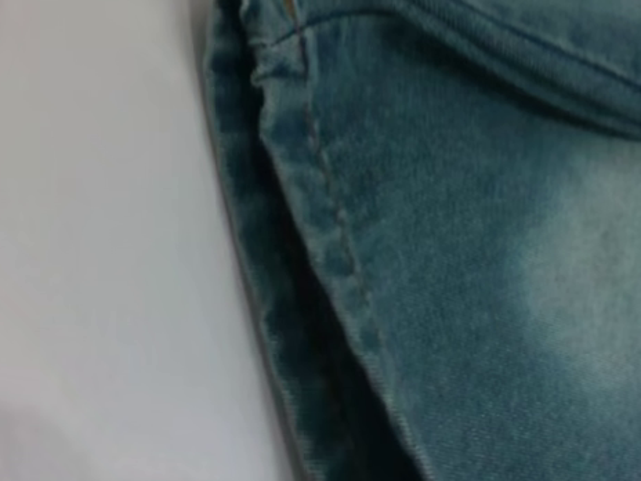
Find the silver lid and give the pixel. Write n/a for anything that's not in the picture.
n/a
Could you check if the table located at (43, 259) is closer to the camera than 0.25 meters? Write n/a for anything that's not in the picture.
yes
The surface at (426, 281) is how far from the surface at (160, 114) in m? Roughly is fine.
0.08
